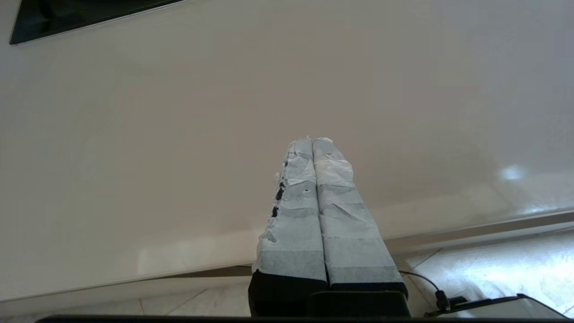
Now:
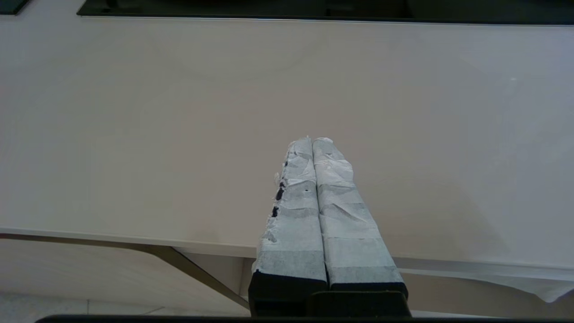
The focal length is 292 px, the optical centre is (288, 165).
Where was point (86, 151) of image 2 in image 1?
[71, 196]
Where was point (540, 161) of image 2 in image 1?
[547, 83]
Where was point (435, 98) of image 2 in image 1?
[419, 39]
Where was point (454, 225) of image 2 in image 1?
[463, 181]
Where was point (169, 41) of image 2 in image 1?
[117, 49]
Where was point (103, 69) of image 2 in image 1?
[59, 101]
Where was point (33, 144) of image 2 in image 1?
[17, 203]
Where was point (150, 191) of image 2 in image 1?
[146, 223]
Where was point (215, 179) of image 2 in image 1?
[207, 193]
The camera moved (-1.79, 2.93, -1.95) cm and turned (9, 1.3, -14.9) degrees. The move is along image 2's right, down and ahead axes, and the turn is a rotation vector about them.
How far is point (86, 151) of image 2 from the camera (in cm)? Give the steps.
Match in image 1: (71, 196)
Lens distortion: small
Without the rotation = (71, 196) rotated by (-9, -1.3, 14.9) degrees = (51, 184)
Parallax in x = 51 - 86 = -35 px
Pixels from centre = 51 - 288 = -237 px
Depth = (focal length * move right - pixels from centre * move ahead) / parallax = (292 * (-1.79) - (-237) * (-1.95)) / (-35) = (-522.68 - 462.15) / (-35) = -984.83 / (-35) = 28.1 cm
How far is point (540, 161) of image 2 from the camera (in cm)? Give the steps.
Match in image 1: (547, 83)
Lens distortion: small
Without the rotation = (547, 83) rotated by (-9, -1.3, 14.9) degrees = (538, 197)
Parallax in y = 197 - 161 = 36 px
Pixels from centre = 197 - 165 = 32 px
Depth = (focal length * move down - pixels from centre * move ahead) / parallax = (292 * 2.93 - 32 * (-1.95)) / 36 = (855.56 - (-62.4)) / 36 = 917.96 / 36 = 25.5 cm
